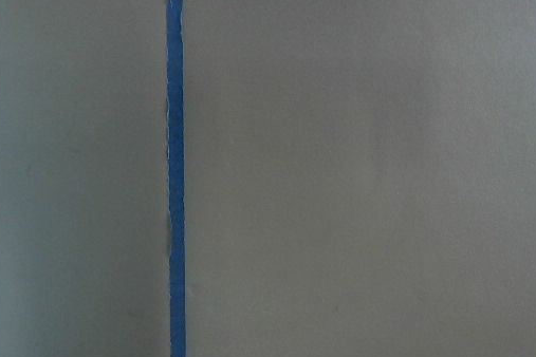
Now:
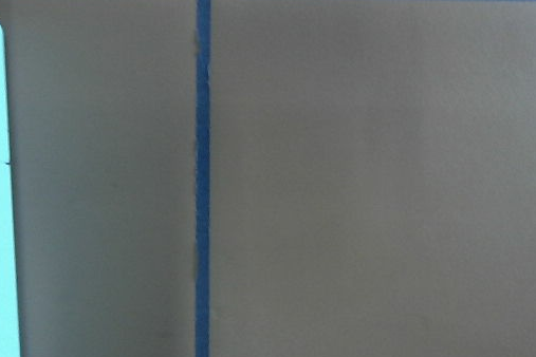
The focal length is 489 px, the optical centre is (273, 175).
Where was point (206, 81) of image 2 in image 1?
[178, 32]
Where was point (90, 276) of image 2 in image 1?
[53, 251]
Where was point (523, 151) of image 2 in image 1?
[535, 111]
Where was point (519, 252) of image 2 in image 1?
[527, 223]
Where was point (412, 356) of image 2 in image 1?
[408, 336]
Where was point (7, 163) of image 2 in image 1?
out of view
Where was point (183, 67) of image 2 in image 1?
[151, 15]
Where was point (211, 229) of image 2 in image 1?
[187, 199]
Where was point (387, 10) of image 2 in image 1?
out of view
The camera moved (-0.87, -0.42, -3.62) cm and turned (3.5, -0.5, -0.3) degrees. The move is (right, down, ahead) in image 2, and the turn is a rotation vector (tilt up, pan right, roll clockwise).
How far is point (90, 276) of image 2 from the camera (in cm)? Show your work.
Match in image 1: (53, 251)
Lens distortion: small
Without the rotation = (53, 251) rotated by (-3.5, 0.5, 0.3) degrees = (55, 280)
Shift in x = 55 - 90 = -35 px
Pixels from centre = 55 - 273 = -218 px
Depth = (focal length × move right - pixels from centre × move ahead) / shift = (489 × (-0.87) - (-218) × (-3.62)) / (-35) = (-425.43 - 789.16) / (-35) = -1214.59 / (-35) = 34.7 cm
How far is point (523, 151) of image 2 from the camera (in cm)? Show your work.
Match in image 1: (535, 111)
Lens distortion: small
Without the rotation = (535, 111) rotated by (-3.5, 0.5, 0.3) degrees = (539, 142)
Shift in x = 539 - 523 = 16 px
Pixels from centre = 539 - 273 = 266 px
Depth = (focal length × move right - pixels from centre × move ahead) / shift = (489 × (-0.87) - 266 × (-3.62)) / 16 = (-425.43 - (-962.92)) / 16 = 537.49 / 16 = 33.6 cm
